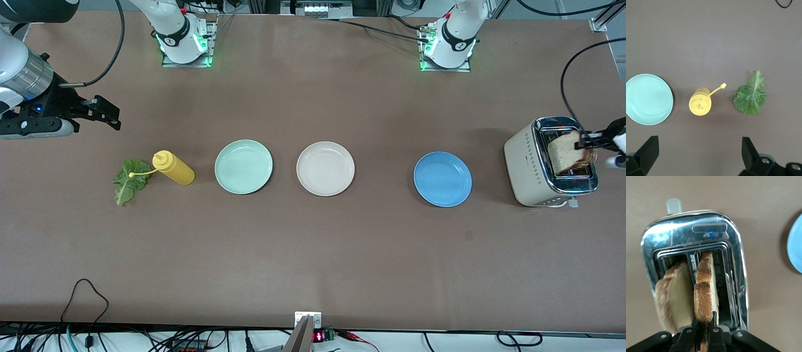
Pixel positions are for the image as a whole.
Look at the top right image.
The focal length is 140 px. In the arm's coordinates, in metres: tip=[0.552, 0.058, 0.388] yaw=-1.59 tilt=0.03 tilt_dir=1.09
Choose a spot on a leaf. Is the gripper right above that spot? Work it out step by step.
Leaf: at (751, 95)
Where the gripper would land: (708, 101)
Offset right in the picture: about 0.156 m
Offset up in the picture: about -0.008 m, after correcting for the viewing angle (in raw pixels, the point is above the landing spot)
Picture right, in the arm's axes = (cos(yaw), sin(yaw)) = (cos(-1.59), sin(-1.59)) = (-0.019, -1.000)
Picture up, in the arm's axes = (-sin(yaw), cos(yaw)) = (1.000, -0.019)
Move = offset right * picture right + offset up * picture up = 0.156 * (-0.019, -1.000) + (-0.008) * (1.000, -0.019) = (-0.011, -0.156) m
New position = tip + move = (0.552, 0.058) + (-0.011, -0.156) = (0.541, -0.098) m
Distance to move = sqrt((-0.011)^2 + (-0.156)^2) = 0.156 m
Lined up (within 0.02 m)? 0.156 >= 0.02, so no
